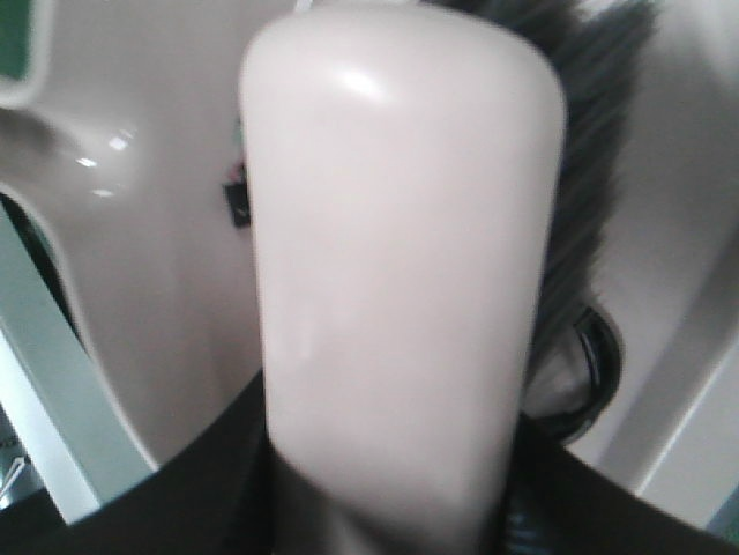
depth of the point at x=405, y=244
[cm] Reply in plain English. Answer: Approximately 7.3 centimetres.
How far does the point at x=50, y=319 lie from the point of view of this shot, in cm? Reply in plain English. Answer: About 32.3 centimetres from the camera.
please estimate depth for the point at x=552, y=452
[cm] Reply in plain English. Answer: Close to 8.7 centimetres.
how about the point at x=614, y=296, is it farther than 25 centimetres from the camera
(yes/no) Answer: No
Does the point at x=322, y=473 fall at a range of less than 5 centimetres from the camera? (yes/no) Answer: No
